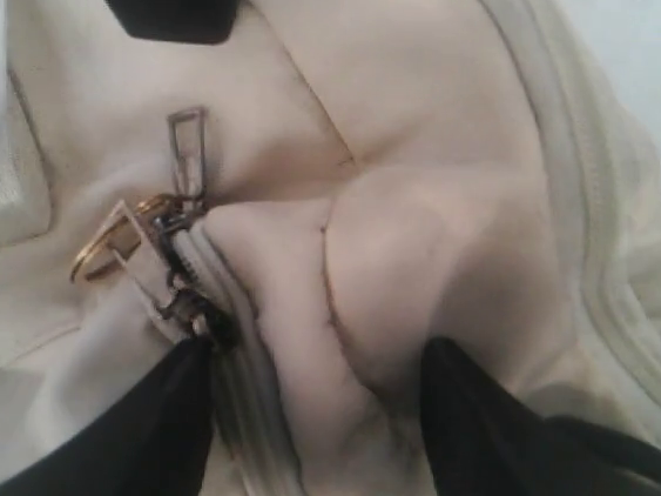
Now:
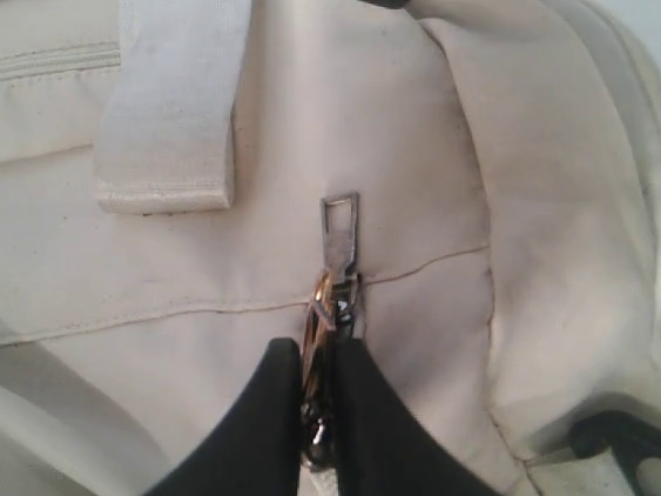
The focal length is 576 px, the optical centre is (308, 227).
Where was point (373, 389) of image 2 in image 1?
on the gripper
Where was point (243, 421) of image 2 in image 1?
on the gripper
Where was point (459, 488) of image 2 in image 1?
on the gripper
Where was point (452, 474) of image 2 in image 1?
on the gripper
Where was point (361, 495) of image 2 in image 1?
on the gripper
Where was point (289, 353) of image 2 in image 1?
on the gripper
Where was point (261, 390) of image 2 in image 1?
on the gripper
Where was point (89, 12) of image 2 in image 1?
out of view
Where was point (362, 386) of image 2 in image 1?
on the gripper
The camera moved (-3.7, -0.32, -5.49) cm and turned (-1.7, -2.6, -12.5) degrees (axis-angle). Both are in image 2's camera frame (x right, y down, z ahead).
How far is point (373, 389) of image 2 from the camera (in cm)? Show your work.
In image 1: it moves with the camera, so can't triangulate
Depth: about 9.4 cm
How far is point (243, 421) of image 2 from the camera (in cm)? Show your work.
In image 1: it moves with the camera, so can't triangulate
Depth: about 8.5 cm
